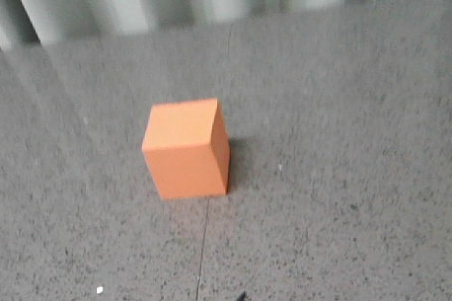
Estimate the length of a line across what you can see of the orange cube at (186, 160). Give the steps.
Physical size ≈ 8.5 cm
Edge pixels: (180, 101), (191, 197)
Size in pixels = √((191 − 180)² + (197 − 101)²) = 97 px
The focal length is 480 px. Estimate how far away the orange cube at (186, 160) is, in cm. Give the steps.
Depth = focal length × physical size ÷ size in pixels = 480 × 8.5 ÷ 97 = 42.1 cm
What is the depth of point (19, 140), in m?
0.542
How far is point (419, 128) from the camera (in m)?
0.447
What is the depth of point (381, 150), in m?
0.436
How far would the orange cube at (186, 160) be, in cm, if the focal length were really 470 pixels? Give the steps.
Depth = focal length × physical size ÷ size in pixels = 470 × 8.5 ÷ 97 = 41.2 cm
